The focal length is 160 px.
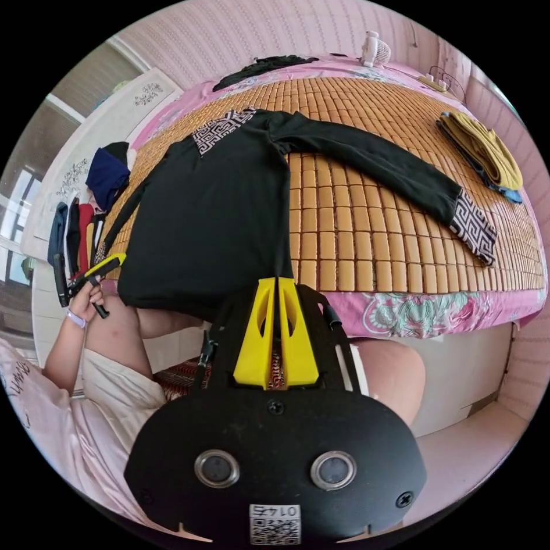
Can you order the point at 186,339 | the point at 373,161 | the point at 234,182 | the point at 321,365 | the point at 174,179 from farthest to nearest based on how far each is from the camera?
the point at 186,339 > the point at 174,179 > the point at 234,182 > the point at 373,161 > the point at 321,365

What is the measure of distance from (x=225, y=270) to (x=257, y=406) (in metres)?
0.237

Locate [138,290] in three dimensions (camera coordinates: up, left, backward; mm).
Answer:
(-37, 335, -316)

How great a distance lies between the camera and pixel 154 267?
31.3 cm

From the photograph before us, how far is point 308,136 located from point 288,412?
40.0 centimetres

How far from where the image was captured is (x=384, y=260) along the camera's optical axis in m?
0.206

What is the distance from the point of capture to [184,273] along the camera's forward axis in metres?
0.285

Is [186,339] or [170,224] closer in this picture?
[170,224]

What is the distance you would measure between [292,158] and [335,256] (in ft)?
0.753

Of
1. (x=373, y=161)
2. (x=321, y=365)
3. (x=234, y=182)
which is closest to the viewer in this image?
(x=321, y=365)

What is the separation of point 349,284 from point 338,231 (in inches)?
3.24

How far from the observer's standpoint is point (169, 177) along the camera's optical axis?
0.374 m

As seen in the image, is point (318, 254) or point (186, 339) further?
point (186, 339)

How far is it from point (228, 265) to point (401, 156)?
0.411 m

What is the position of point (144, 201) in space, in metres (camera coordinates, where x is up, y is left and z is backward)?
(0.231, 0.407, -0.382)

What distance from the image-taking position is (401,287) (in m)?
0.193

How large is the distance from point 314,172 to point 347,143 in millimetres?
113

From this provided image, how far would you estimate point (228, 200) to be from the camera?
29.3 cm

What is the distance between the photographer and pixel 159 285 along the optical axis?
0.984 ft

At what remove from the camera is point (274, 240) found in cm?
25.1

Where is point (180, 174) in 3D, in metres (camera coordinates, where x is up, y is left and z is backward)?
(0.282, 0.265, -0.363)

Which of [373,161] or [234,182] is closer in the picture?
[373,161]

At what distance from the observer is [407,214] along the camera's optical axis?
0.674 ft
